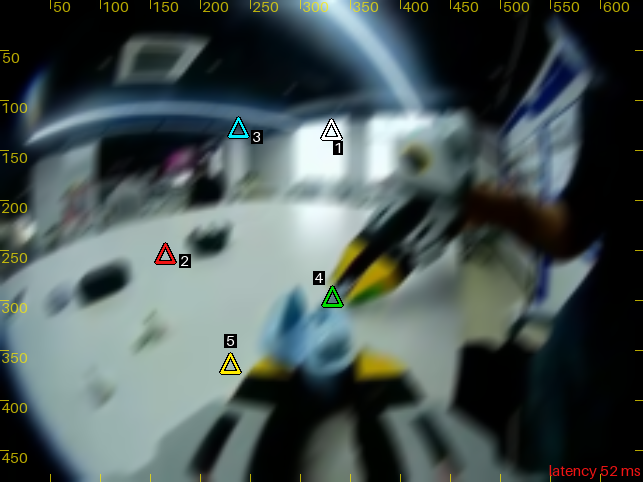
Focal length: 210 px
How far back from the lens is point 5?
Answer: 0.4 ft
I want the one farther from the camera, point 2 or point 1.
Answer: point 1
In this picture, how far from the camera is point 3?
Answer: 16.2 ft
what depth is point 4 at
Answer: 0.6 ft
